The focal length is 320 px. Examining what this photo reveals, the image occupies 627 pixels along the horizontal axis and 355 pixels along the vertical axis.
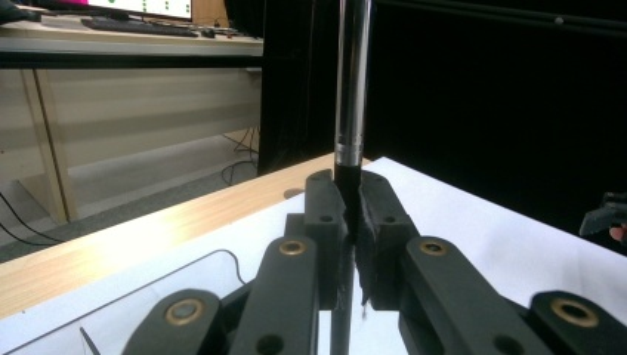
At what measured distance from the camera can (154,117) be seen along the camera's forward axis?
1497 mm

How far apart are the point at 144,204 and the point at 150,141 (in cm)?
33.2

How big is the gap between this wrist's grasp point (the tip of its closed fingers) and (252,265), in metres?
0.26

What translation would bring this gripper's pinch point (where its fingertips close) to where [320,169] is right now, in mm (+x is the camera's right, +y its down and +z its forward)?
(3, -24, 532)

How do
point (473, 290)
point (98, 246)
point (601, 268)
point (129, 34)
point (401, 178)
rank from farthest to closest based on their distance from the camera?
point (129, 34) > point (401, 178) > point (601, 268) > point (98, 246) > point (473, 290)

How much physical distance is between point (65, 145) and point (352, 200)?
1.50 meters

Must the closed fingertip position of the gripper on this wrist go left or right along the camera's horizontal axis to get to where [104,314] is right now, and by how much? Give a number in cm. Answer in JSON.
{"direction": "left", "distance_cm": 11.6}

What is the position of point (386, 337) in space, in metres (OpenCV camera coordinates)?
(0.067, 0.147, 0.293)

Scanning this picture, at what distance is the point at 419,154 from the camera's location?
134.4 centimetres

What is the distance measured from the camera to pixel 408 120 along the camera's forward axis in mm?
1341

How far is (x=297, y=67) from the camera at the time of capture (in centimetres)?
146.8

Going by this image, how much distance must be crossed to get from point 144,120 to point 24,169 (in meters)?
0.47

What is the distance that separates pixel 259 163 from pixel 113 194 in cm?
72.7

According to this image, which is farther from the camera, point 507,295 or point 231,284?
point 507,295

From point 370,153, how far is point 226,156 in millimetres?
1079

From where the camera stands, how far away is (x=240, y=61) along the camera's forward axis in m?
1.25

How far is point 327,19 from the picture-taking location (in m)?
1.45

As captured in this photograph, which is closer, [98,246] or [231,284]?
[231,284]

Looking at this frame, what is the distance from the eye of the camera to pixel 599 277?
0.43 meters

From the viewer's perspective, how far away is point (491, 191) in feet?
3.83

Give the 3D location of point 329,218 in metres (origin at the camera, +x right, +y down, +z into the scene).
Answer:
(0.004, 0.010, 0.081)

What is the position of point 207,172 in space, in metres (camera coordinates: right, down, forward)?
(-0.663, -0.033, 2.002)

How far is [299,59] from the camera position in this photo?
1.46 m

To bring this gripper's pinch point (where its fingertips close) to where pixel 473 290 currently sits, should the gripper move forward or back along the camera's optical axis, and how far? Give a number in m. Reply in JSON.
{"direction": "back", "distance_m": 0.055}

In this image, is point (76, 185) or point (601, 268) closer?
point (601, 268)

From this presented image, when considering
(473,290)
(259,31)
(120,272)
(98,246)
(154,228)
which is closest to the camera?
(473,290)

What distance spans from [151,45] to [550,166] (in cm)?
148.6
